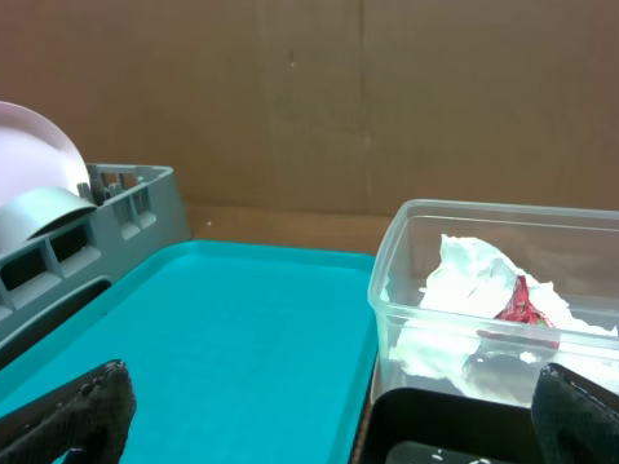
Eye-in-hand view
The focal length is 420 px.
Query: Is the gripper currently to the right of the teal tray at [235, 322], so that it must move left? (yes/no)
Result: Yes
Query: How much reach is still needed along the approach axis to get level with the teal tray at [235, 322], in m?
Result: Roughly 0.268 m
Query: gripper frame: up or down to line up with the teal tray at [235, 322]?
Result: Down
